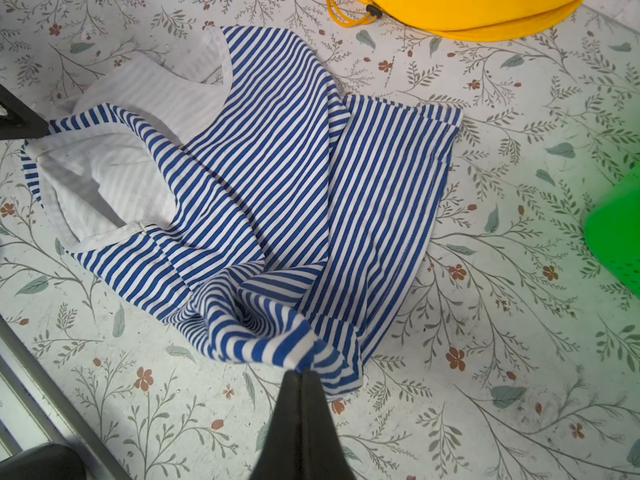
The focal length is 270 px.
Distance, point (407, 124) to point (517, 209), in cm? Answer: 14.4 cm
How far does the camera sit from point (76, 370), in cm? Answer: 24.2 cm
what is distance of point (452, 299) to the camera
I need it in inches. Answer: 10.8 in
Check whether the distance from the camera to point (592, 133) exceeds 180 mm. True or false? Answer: True
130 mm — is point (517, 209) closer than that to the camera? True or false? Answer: False
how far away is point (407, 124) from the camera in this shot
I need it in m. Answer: 0.306 m
